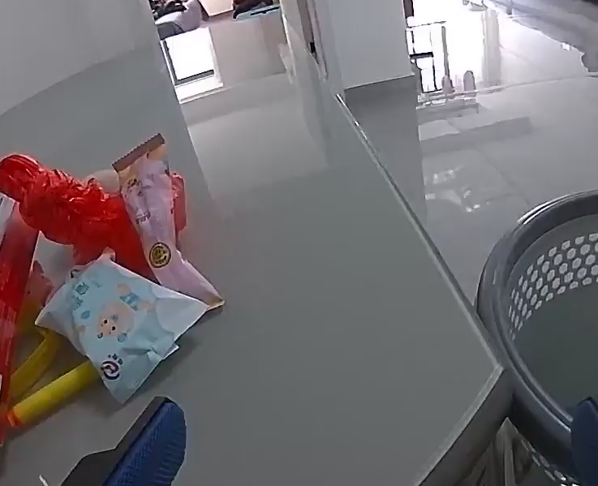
How far does the spot at pixel (461, 107) lie from the point of view of this shot?
Answer:
The spot at pixel (461, 107) sits about 2212 mm away.
From the camera, how far is the spot at pixel (49, 368)?
Answer:
Approximately 298 mm.
At what distance from the camera does the spot at pixel (60, 475) appear?
Answer:
Roughly 229 mm.
